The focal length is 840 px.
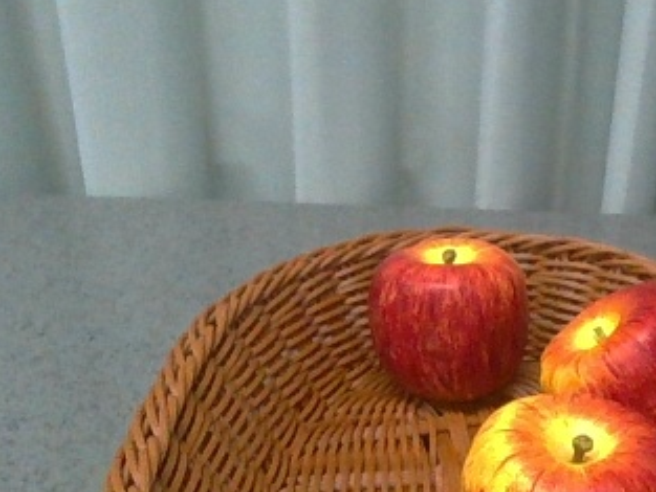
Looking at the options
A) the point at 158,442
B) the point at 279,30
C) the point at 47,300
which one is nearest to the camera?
the point at 158,442

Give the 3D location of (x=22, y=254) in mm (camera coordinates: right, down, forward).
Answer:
(-203, 8, 598)

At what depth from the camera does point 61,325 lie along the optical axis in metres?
0.49

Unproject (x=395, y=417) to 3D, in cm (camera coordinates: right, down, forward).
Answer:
(3.0, 7.6, 36.5)

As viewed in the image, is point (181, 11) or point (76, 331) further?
point (181, 11)

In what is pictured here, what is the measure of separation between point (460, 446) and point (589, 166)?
38.1 centimetres

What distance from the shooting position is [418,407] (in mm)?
371

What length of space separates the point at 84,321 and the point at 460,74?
1.088ft

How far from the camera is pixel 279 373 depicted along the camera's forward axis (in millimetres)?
368

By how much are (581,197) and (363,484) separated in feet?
1.36

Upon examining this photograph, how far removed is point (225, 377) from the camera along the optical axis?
331 millimetres

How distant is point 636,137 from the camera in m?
0.62

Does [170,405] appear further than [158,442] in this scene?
Yes

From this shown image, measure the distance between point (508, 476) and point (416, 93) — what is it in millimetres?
474

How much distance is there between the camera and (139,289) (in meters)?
0.54

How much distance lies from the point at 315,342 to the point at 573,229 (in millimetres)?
311

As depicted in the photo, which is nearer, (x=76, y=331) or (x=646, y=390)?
(x=646, y=390)

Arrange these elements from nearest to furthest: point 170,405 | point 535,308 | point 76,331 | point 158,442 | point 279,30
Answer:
point 158,442
point 170,405
point 535,308
point 76,331
point 279,30

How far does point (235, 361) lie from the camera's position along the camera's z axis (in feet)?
1.13

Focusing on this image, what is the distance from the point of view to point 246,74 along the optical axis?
686 mm

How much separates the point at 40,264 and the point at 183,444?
328mm

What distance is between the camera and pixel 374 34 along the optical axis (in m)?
0.63

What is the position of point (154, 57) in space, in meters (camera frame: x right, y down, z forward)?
(-0.124, -0.135, 0.658)
